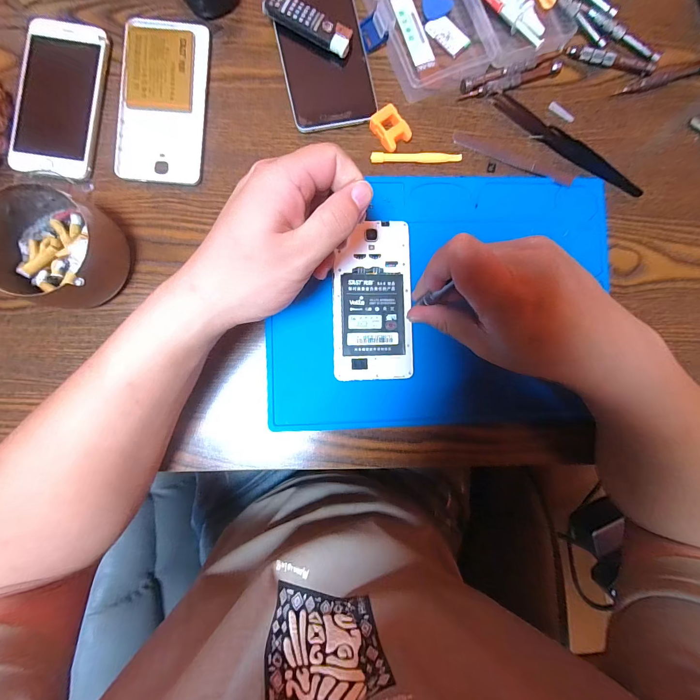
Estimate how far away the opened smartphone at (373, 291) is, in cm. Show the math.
Edge pixels: (372, 221), (372, 380)
Actual span across the view ≈ 14.2 cm
Span in pixels = 380 − 221 = 159 px
Focal length ≈ 320 px
Distance = focal length × actual span / span in pixels = 320 × 14.2 / 159 = 28.6 cm
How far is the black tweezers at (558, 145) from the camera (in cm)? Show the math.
Edge pixels: (492, 98), (642, 195)
Actual span across the view ≈ 17.1 cm
Span in pixels = √((642 − 492)² + (195 − 98)²) = 179 px
Distance = focal length × actual span / span in pixels = 320 × 17.1 / 179 = 30.6 cm
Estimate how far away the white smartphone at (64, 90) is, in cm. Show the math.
Edge pixels: (71, 22), (47, 176)
Actual span across the view ≈ 13.2 cm
Span in pixels = √((71 − 47)² + (176 − 22)²) = 156 px
Distance = focal length × actual span / span in pixels = 320 × 13.2 / 156 = 27.1 cm
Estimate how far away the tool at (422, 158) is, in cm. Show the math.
Edge pixels: (370, 158), (462, 158)
Actual span across the view ≈ 8.6 cm
Span in pixels = 462 − 370 = 92 px
Distance = focal length × actual span / span in pixels = 320 × 8.6 / 92 = 29.9 cm
